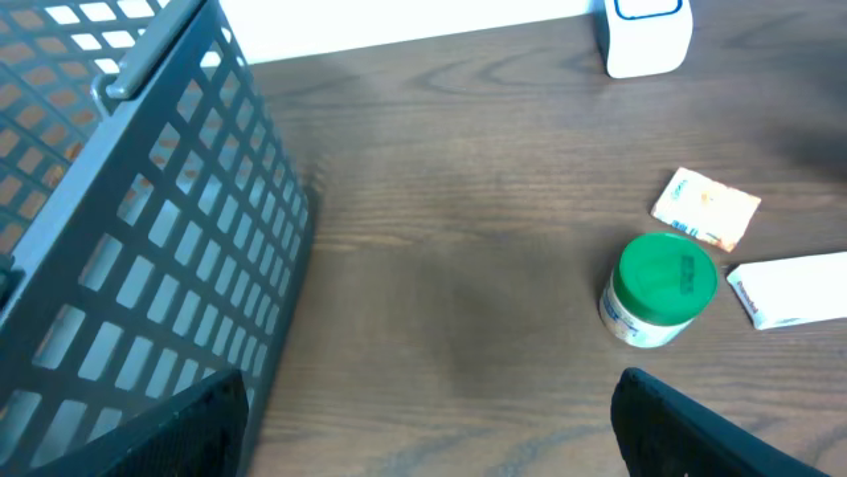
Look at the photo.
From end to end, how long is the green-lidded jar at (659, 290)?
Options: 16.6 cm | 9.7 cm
9.7 cm
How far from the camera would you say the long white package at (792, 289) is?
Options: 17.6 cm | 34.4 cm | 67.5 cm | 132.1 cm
34.4 cm
